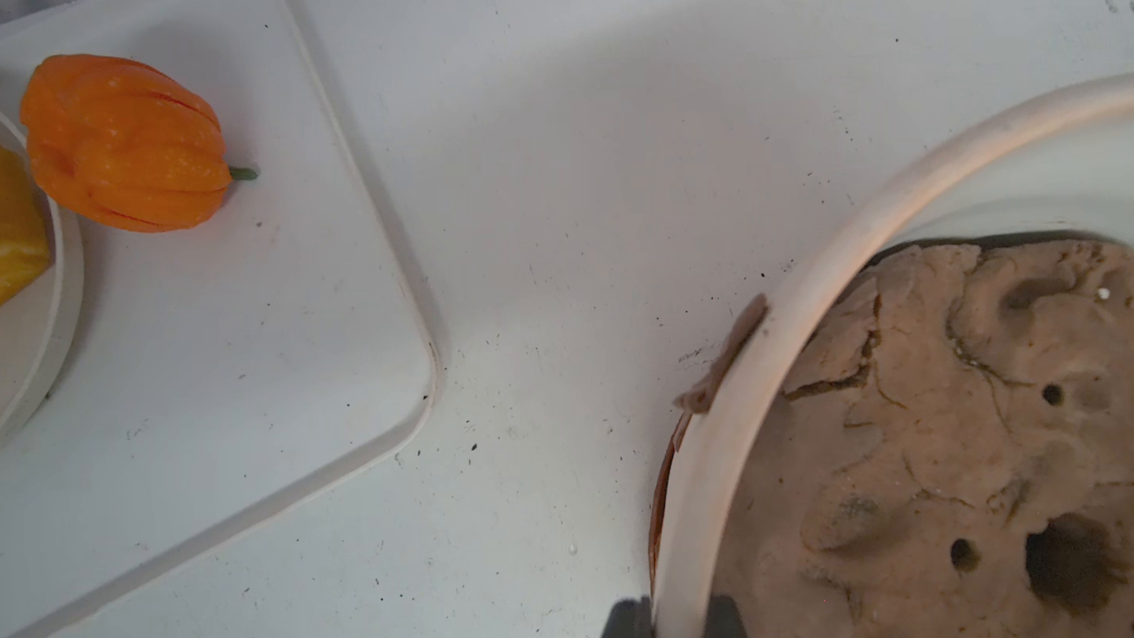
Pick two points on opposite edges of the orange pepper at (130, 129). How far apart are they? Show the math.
Physical size ≈ 6.2 cm
Edge pixels: (91, 218), (157, 70)
Apparent size = √((157 − 91)² + (218 − 70)²) = 162 px
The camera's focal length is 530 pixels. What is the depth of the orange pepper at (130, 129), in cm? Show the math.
Distance from the camera = focal length × physical size ÷ apparent size = 530 × 6.2 ÷ 162 = 20.3 cm
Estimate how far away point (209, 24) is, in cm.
27.4
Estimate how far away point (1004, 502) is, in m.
0.121
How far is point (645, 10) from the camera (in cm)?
26.6
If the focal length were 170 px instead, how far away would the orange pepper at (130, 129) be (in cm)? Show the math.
Distance from the camera = focal length × physical size ÷ apparent size = 170 × 6.2 ÷ 162 = 6.5 cm
